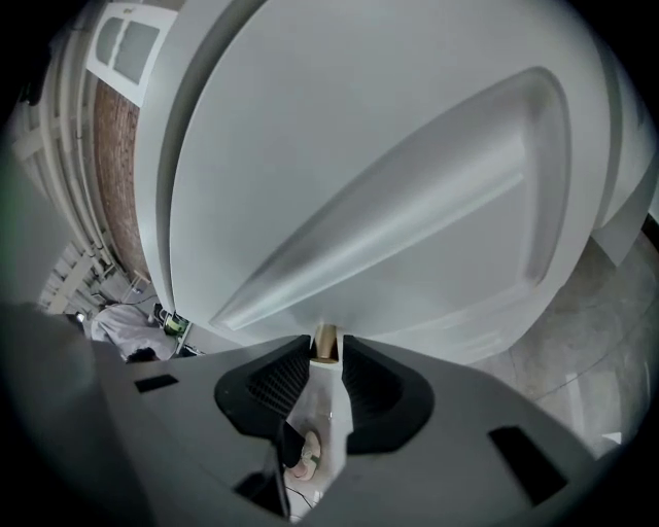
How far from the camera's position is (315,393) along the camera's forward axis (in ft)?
2.53

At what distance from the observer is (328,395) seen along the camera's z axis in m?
0.75

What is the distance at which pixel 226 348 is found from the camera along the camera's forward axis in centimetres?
63.8
